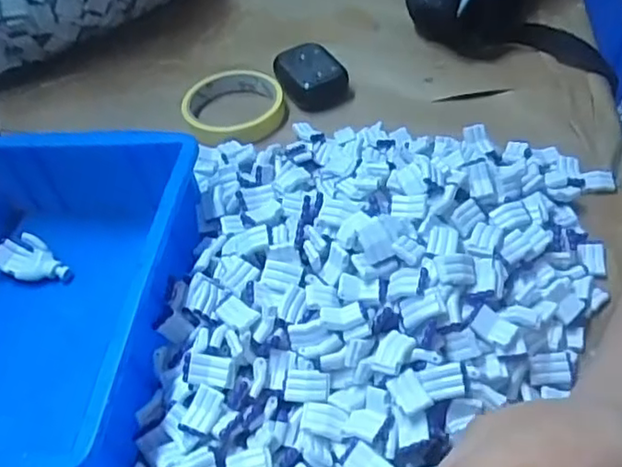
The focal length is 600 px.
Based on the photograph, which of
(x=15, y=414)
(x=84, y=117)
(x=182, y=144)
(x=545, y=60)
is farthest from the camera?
(x=84, y=117)

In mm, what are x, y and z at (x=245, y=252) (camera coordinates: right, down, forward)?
(-41, 13, 386)

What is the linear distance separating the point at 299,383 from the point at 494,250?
14.2 cm

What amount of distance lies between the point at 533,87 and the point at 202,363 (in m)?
0.388

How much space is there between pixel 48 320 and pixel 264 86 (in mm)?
286

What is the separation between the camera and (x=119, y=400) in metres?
0.347

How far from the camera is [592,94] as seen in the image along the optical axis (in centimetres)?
53.2

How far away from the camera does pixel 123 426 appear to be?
0.343 m

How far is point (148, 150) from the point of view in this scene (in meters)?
0.441

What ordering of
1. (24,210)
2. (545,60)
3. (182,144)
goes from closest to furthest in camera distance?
(182,144) → (24,210) → (545,60)

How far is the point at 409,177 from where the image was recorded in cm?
39.3

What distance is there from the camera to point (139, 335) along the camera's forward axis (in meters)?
0.368

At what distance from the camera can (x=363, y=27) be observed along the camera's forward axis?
652mm

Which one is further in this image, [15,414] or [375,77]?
[375,77]

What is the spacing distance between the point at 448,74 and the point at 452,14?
62 mm

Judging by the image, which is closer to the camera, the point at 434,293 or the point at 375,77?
the point at 434,293

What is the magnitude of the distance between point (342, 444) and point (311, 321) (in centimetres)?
6.9

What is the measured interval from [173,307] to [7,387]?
0.402 ft

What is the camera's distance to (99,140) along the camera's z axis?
0.441m

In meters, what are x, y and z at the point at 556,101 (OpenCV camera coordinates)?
(0.217, -0.116, 0.526)

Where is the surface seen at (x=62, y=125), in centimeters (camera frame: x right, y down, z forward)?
(-25.3, -10.9, 62.8)

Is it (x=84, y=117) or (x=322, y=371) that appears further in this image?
(x=84, y=117)

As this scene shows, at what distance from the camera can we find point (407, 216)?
0.377 meters
